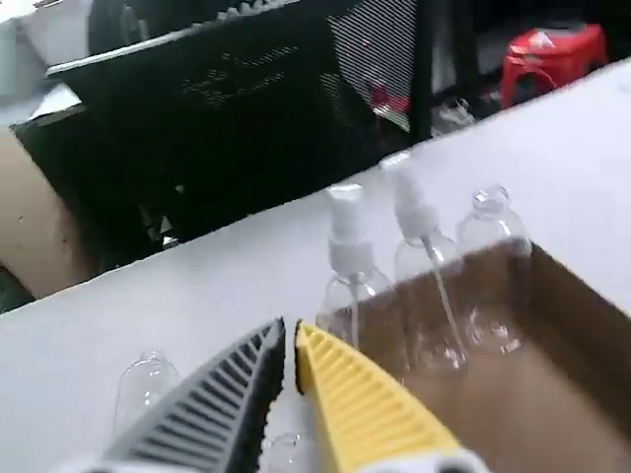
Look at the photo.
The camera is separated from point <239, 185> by 657 mm.
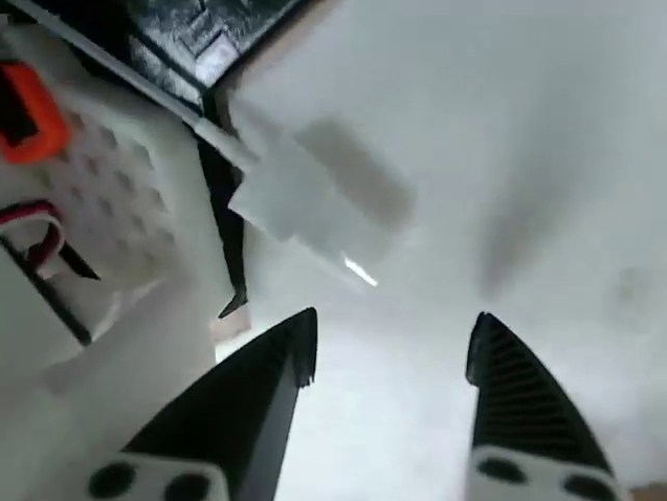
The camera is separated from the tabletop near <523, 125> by 120 mm.
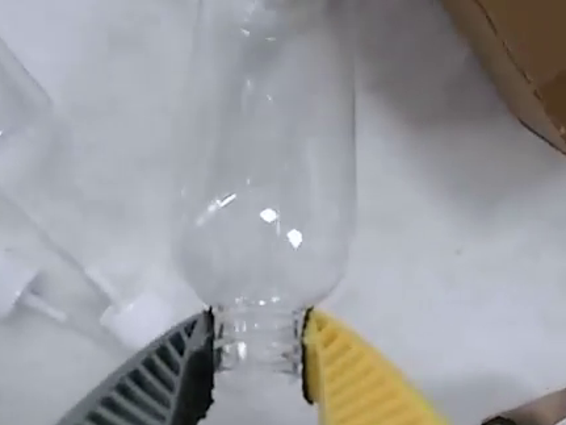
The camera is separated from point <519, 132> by 210 mm.
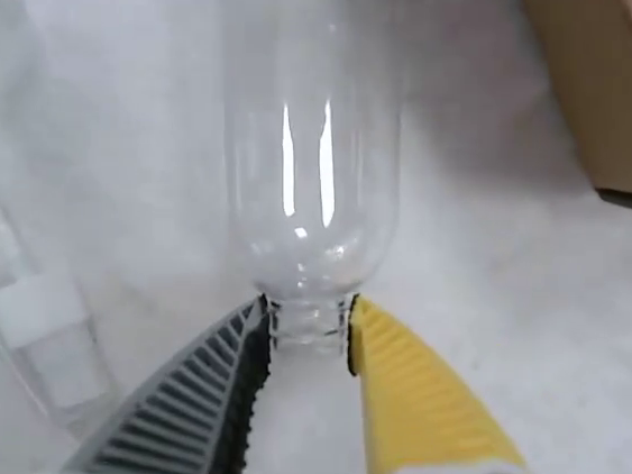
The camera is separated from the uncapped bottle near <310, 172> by 144 mm.
